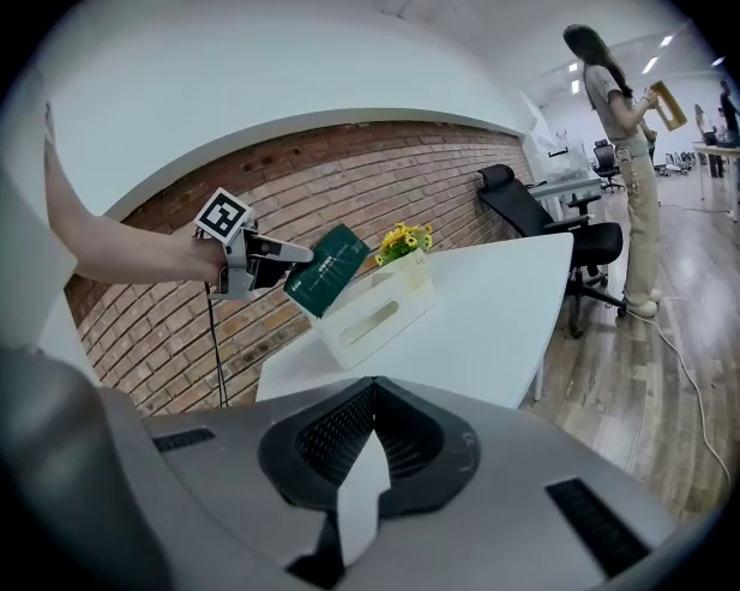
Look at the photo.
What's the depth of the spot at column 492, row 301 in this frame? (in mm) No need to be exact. 278 millimetres.
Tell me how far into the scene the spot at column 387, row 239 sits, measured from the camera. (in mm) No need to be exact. 605 millimetres.
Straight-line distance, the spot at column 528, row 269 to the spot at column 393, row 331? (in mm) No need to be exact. 303 millimetres.
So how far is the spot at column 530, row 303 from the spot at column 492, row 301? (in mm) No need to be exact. 66 millimetres.
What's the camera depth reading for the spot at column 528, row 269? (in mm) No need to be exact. 294 millimetres.
